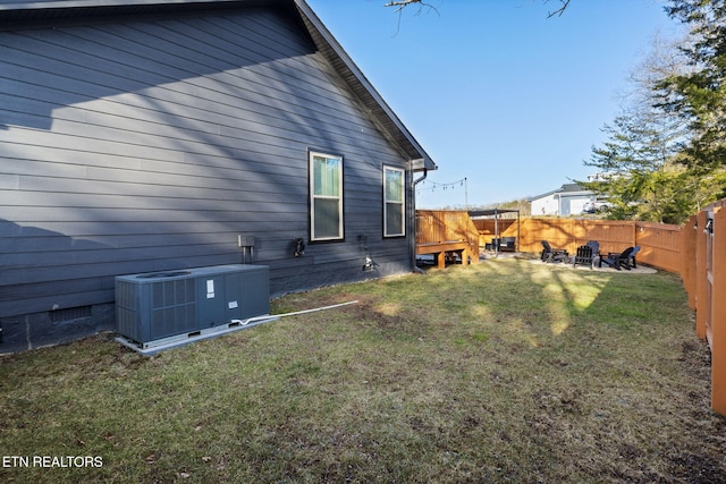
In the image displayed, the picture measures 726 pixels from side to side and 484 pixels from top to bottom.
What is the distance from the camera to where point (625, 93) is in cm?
1595

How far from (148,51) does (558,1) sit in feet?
16.7

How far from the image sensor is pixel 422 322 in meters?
4.69

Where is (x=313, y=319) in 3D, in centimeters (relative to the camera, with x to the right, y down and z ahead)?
(-68, 107, 479)

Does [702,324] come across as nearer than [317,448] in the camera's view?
No

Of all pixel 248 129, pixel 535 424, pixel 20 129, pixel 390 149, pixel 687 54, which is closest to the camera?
pixel 535 424

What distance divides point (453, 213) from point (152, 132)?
844 cm

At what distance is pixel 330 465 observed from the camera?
185 centimetres

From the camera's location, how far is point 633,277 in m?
8.77

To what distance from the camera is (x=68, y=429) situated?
216cm

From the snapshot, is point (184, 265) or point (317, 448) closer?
point (317, 448)

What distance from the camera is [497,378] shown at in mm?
2945

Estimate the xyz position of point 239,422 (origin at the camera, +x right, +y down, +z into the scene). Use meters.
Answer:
(-0.80, 1.18, 2.26)

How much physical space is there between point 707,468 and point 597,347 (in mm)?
2051

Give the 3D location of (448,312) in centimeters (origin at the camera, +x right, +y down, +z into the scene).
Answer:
(129, 106, 521)

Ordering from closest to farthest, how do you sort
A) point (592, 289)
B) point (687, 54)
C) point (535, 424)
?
1. point (535, 424)
2. point (592, 289)
3. point (687, 54)

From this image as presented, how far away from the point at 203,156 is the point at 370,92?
3.93m

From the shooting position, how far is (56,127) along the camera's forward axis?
12.4ft

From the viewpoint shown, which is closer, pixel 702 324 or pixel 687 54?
pixel 702 324

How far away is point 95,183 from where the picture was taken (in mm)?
4055

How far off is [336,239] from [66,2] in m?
4.98

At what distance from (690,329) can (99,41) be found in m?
8.05

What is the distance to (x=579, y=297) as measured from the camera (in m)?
6.29
